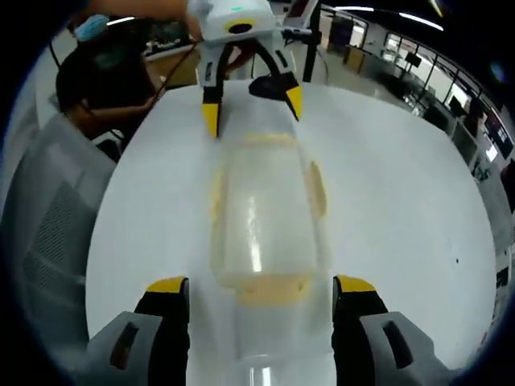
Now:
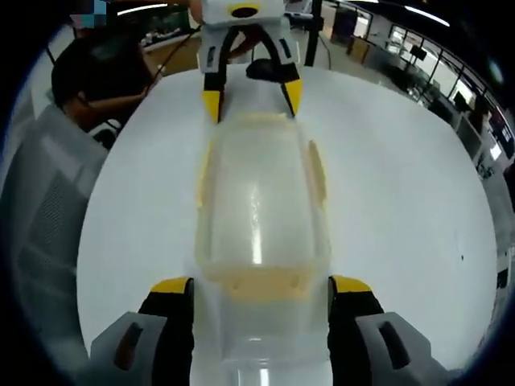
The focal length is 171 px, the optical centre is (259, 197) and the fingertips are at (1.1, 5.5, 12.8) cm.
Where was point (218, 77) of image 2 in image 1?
[216, 91]
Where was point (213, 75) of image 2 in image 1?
[211, 89]
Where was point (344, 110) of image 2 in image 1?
[341, 126]
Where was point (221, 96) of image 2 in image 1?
[219, 109]
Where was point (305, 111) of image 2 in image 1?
[304, 127]
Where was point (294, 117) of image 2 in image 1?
[294, 133]
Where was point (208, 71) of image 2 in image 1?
[206, 84]
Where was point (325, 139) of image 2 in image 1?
[323, 154]
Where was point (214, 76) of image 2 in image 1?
[212, 90]
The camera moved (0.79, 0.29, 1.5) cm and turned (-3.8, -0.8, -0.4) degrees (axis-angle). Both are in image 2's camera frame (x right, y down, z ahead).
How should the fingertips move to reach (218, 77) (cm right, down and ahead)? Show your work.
Match in image 1: (216, 91)
Lens distortion: too large to triangulate
Estimated depth ~ 15.7 cm
Right of the camera ~ -4.8 cm
Down from the camera ~ -13.9 cm
From the fingertips = (right, down, depth) - fingertips = (-4.8, -13.9, 15.7) - (1.1, 5.5, 12.8) = (-5.9, -19.4, 2.9) cm
Between the fingers? no
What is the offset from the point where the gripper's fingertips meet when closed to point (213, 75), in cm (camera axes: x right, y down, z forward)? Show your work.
Match in image 1: (211, 89)
Lens distortion: too large to triangulate
Estimated depth ~ 15.4 cm
Right of the camera ~ -5.3 cm
Down from the camera ~ -14.1 cm
From the fingertips = (right, down, depth) - fingertips = (-5.3, -14.1, 15.4) - (1.1, 5.5, 12.8) = (-6.4, -19.6, 2.6) cm
Between the fingers? no
